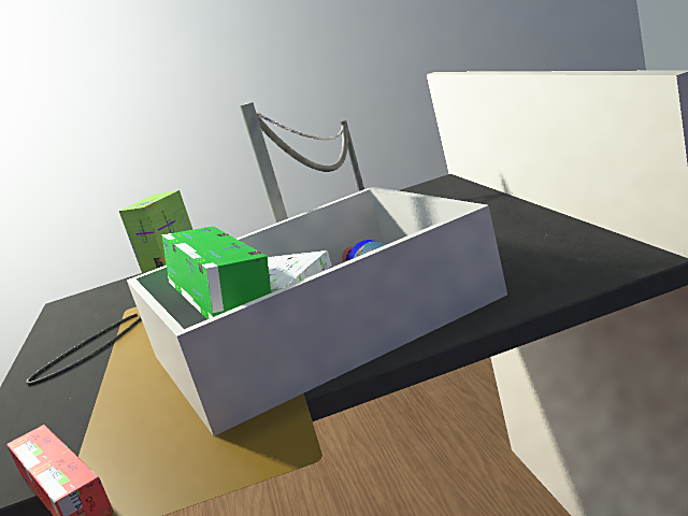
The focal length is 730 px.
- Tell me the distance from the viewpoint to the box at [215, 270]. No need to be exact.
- 80 centimeters
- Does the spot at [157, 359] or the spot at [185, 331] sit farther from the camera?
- the spot at [157, 359]
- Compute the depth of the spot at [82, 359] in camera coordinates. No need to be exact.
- 109 centimeters
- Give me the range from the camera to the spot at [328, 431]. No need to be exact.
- 217 centimeters
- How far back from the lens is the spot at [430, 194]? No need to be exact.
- 149 centimeters
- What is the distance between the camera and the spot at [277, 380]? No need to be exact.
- 79 centimeters
